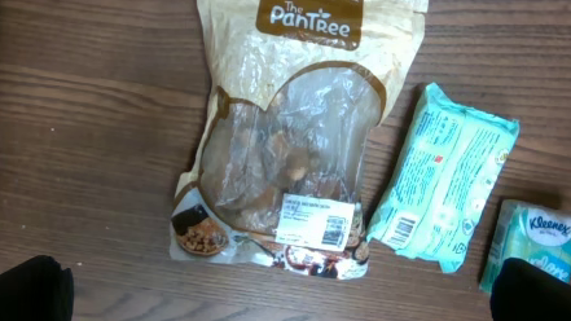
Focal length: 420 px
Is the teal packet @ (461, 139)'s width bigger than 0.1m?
no
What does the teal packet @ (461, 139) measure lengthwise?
0.117m
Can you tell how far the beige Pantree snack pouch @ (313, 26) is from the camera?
0.280m
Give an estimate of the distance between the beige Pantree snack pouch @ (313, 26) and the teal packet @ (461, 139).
0.129m
